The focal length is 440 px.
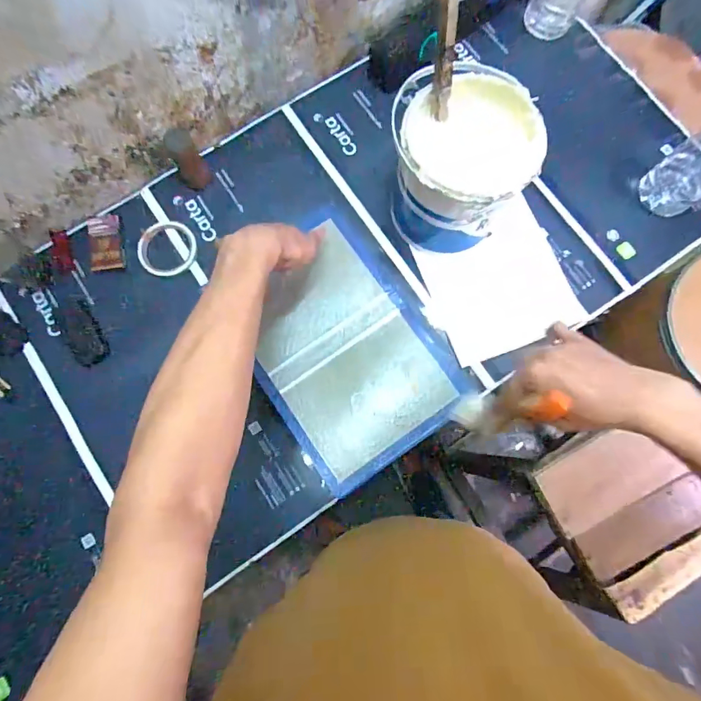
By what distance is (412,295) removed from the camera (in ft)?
2.411

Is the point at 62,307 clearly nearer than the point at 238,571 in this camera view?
No

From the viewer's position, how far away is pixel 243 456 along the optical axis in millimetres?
674

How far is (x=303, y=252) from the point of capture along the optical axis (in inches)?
17.50

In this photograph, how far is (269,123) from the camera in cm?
82.1

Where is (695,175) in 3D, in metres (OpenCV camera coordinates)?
(0.580, -0.294, 0.735)

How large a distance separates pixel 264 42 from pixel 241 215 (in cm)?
26.4

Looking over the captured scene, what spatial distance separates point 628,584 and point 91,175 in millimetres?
1176

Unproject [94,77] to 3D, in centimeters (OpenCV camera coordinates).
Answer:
(-33.8, -36.0, 57.6)

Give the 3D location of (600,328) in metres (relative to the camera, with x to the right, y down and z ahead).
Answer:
(0.625, -0.055, 1.091)

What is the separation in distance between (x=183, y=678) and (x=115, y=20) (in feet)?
2.293

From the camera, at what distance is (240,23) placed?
643 millimetres

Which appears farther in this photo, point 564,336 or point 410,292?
point 410,292

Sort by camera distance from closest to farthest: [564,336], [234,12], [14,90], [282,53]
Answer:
[564,336] → [14,90] → [234,12] → [282,53]

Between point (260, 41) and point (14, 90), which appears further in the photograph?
point (260, 41)

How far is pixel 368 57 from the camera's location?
797 mm

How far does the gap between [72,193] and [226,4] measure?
0.376 metres

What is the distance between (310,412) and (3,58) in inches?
21.91

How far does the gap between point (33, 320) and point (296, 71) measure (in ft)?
1.994

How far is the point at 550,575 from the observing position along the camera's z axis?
0.832 m

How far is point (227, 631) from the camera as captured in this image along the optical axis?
588 millimetres

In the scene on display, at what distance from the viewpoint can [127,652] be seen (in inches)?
8.19

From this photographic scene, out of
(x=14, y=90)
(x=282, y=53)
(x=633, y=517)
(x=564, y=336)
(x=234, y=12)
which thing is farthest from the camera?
(x=633, y=517)
